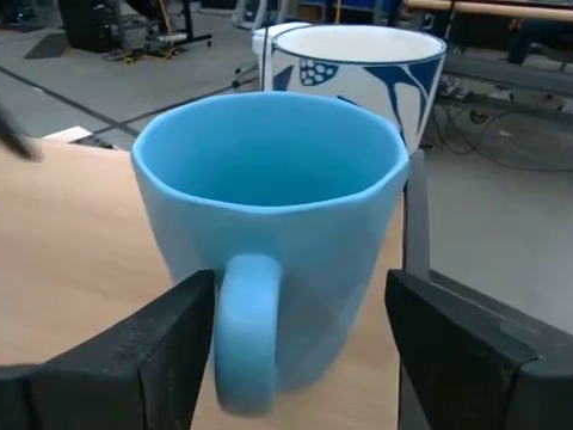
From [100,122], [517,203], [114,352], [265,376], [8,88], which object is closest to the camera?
[114,352]

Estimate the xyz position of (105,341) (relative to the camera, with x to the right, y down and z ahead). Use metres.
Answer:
(-0.031, 0.021, 0.064)

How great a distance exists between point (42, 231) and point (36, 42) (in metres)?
5.56

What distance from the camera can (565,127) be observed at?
2.73 metres

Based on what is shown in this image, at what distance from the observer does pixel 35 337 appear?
0.18 metres

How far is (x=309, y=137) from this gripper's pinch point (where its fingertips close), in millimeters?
64

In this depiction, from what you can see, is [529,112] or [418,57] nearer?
[418,57]

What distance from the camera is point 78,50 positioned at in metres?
4.22

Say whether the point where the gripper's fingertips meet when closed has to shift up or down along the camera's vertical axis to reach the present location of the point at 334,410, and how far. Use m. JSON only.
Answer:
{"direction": "down", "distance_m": 0.059}

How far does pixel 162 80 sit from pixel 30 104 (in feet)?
3.62

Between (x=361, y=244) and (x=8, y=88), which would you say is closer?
(x=361, y=244)

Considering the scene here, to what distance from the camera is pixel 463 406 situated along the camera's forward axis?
2.88 inches

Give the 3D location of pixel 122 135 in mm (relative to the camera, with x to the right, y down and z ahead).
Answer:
(-1116, -538, 2566)

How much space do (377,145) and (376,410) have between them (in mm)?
104

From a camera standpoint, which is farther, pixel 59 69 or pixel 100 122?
pixel 59 69

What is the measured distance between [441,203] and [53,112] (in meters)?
2.82

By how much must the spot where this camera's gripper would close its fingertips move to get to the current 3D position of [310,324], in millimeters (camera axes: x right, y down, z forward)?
(2, 14, 7)

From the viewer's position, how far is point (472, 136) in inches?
102.13

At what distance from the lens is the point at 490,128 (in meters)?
2.72

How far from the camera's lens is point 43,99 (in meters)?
3.10

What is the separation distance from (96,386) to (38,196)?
0.28 metres

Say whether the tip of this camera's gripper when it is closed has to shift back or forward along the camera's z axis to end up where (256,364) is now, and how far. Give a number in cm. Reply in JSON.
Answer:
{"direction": "back", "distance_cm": 3.0}

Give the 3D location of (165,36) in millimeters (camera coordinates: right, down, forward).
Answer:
(-1310, -1924, 4099)

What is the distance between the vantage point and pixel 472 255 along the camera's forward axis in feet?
5.47

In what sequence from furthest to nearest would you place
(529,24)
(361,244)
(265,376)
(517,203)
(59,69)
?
(59,69) → (529,24) → (517,203) → (361,244) → (265,376)

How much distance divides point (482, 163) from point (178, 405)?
8.419 feet

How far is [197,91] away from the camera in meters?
3.26
